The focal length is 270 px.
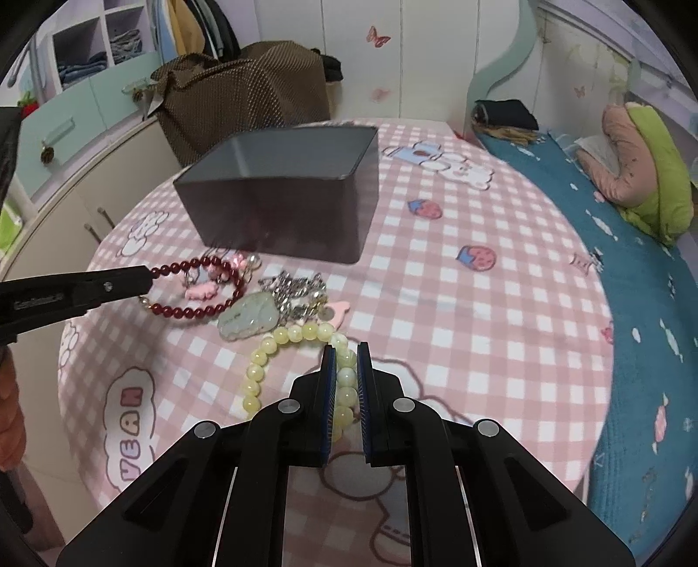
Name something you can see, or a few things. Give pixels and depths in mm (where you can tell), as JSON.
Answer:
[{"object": "pink checked cloth", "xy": [480, 305], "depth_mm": 159}, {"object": "silver charm chain", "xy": [297, 290]}, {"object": "open grey box", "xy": [288, 192], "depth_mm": 151}, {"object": "pale green jade pendant", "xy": [249, 316], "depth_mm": 162}, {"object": "pale yellow bead bracelet", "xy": [262, 362]}, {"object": "brown dotted bag", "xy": [244, 100], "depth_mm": 636}]

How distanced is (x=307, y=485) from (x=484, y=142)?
1.387m

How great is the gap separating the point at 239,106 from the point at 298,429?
0.907 m

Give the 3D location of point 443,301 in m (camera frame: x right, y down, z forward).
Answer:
(0.063, 0.007, 0.164)

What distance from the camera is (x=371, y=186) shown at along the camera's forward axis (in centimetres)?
19.0

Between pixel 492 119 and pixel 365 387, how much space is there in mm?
1395

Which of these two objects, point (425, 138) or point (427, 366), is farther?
point (425, 138)

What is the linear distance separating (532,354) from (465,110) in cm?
158.9

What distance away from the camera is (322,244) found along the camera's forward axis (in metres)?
0.180

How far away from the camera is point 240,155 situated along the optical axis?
7.22 inches

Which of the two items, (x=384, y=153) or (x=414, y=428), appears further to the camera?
(x=384, y=153)

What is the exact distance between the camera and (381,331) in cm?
15.6

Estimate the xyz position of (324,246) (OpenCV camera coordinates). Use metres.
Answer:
(-0.013, -0.030, 0.180)

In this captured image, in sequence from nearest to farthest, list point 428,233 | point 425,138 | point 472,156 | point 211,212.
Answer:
point 211,212 → point 428,233 → point 472,156 → point 425,138

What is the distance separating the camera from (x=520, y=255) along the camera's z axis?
182mm

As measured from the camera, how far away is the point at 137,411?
0.418 ft

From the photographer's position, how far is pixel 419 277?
178 mm

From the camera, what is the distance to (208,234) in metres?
0.204
